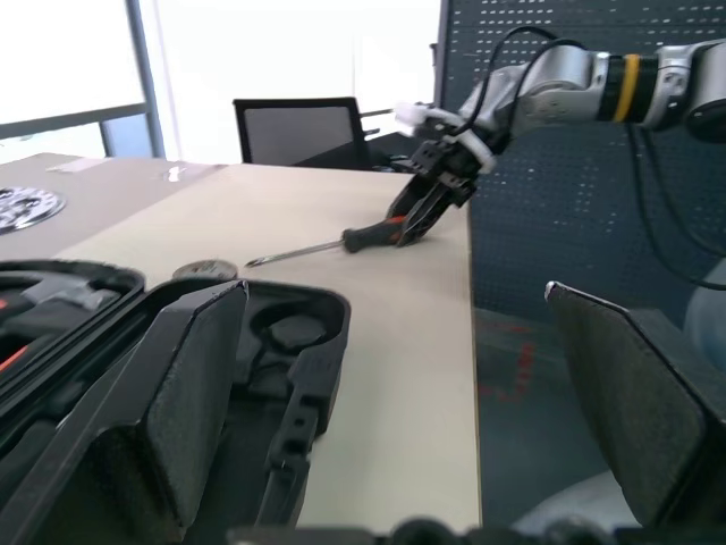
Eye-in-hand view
Pixel (351,333) is at a depth of 12 in.
Pixel (659,332) is at a depth of 3 in.
Pixel (415,500) is at a depth of 8 in.
Pixel (629,24) is at a depth of 44 in.
Pixel (494,18) is at a depth of 47 in.
Pixel (430,319) is at a depth of 13 in.
